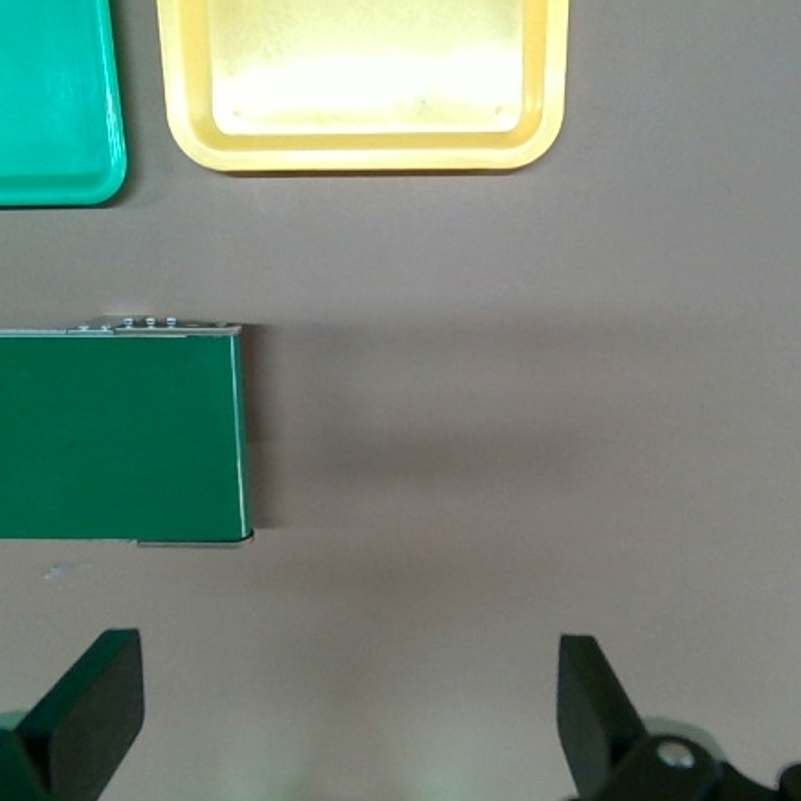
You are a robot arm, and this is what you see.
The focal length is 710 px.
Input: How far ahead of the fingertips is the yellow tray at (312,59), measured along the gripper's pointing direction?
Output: Around 35.5 centimetres forward.
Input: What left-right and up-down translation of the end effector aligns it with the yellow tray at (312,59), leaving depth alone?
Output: You'd go 4.9 centimetres left and 25.1 centimetres up.
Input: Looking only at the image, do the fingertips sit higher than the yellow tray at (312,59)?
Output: No.
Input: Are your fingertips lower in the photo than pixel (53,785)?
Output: No.
